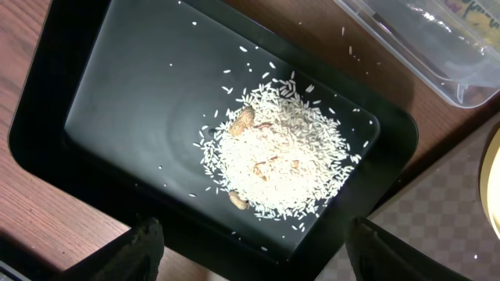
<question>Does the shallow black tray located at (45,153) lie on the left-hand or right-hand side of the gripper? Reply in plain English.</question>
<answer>Relative to the gripper, the shallow black tray located at (45,153) is on the left.</answer>
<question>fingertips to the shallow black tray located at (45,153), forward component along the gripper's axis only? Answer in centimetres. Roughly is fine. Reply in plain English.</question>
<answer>The gripper's remaining advance to be level with the shallow black tray located at (45,153) is 12 centimetres.</answer>
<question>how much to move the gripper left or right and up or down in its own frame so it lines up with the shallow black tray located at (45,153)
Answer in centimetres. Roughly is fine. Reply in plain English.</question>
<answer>To line the gripper up with the shallow black tray located at (45,153) in its own frame, it should move 18 centimetres left and 3 centimetres down.</answer>
